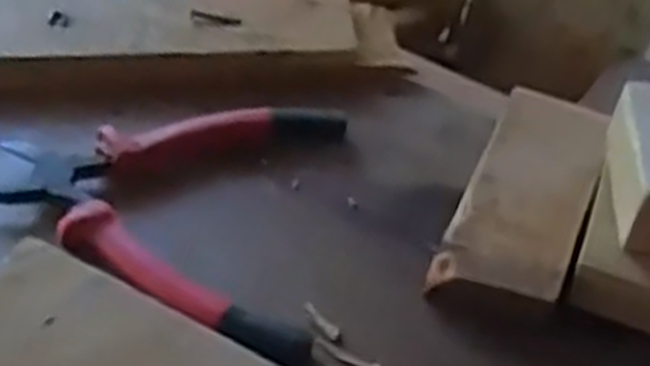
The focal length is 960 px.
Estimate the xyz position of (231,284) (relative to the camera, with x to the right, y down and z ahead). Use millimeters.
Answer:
(-43, 47, 443)

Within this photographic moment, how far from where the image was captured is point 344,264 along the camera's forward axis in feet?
1.527

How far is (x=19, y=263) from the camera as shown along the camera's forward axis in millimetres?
433

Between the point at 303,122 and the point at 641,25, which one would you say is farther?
the point at 641,25

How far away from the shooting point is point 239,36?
1.772ft

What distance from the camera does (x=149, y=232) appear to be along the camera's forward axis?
1.493 feet

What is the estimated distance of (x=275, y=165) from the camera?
506 millimetres

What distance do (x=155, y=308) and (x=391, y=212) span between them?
0.134m

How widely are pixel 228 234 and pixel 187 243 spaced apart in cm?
2.2

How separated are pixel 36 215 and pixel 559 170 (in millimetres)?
261

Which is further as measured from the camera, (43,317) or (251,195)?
(251,195)

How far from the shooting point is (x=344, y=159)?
0.514 metres

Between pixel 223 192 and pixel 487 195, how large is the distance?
5.16 inches

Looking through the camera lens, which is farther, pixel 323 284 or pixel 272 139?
pixel 272 139

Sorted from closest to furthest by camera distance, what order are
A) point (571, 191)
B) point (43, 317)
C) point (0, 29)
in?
point (43, 317) → point (571, 191) → point (0, 29)

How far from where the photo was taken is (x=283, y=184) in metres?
0.498

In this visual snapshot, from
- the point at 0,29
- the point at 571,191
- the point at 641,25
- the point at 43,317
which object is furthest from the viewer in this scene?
the point at 641,25

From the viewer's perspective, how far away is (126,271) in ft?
1.428

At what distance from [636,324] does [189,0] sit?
305 millimetres

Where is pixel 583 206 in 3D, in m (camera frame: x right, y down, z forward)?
(0.125, 0.011, 0.469)

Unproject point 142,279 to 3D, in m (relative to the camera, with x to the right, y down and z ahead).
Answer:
(-0.083, 0.043, 0.434)

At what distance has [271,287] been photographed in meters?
0.447
